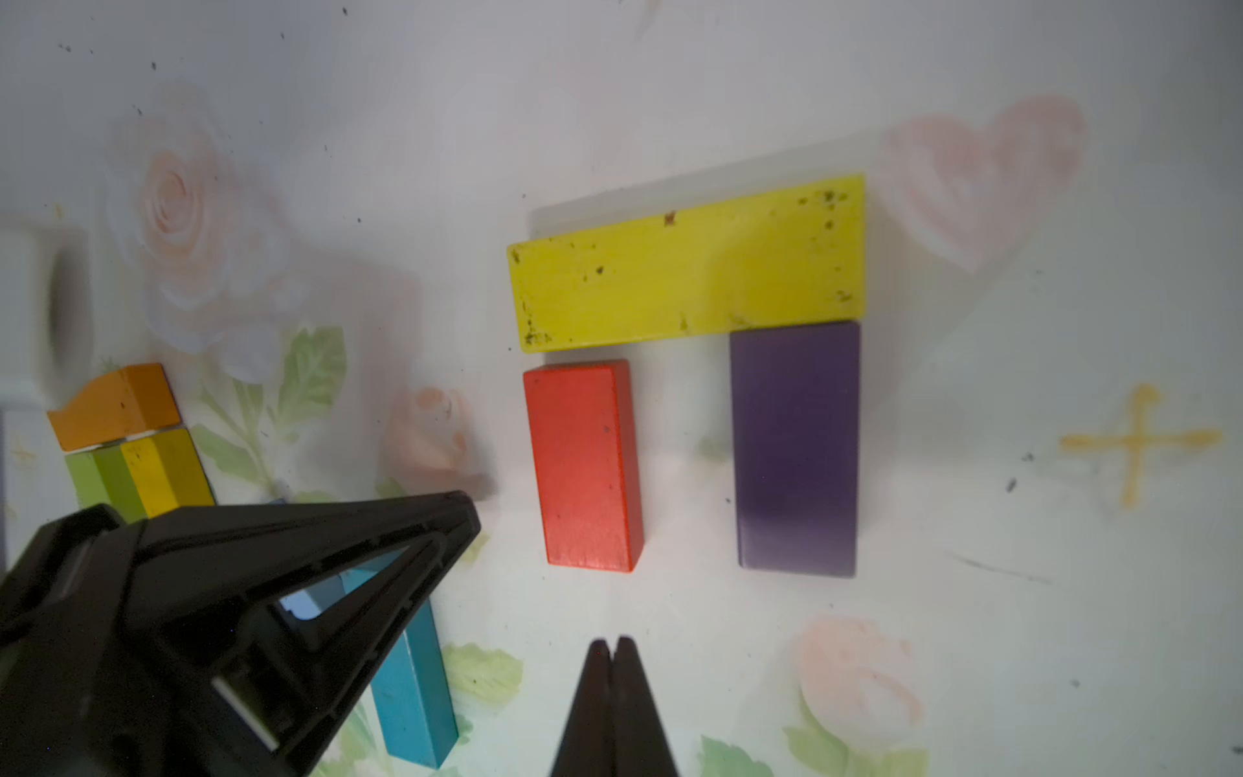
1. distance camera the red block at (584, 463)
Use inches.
~5.1 inches
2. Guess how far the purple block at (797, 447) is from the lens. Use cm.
~10.9 centimeters
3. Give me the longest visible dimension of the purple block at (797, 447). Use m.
~0.060 meters
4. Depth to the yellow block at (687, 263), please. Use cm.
~10.9 centimeters
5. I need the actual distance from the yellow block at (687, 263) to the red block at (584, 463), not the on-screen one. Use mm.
~61 millimeters
